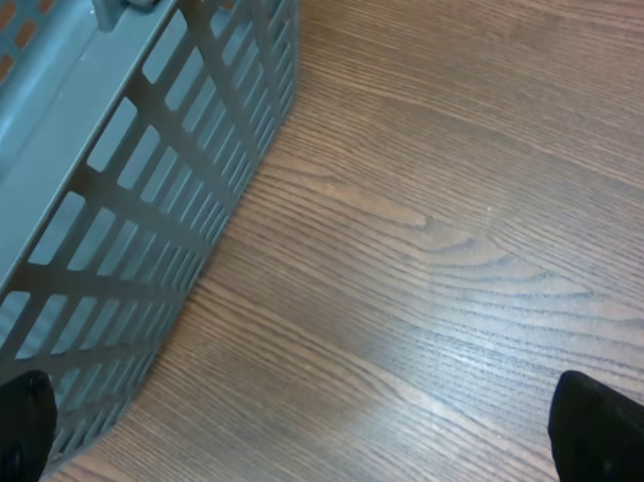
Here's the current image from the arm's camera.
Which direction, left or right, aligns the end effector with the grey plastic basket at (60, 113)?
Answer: Hmm, left.
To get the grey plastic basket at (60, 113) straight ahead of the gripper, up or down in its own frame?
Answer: It's up.
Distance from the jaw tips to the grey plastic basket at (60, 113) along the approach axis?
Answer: About 2.4 in along the axis.
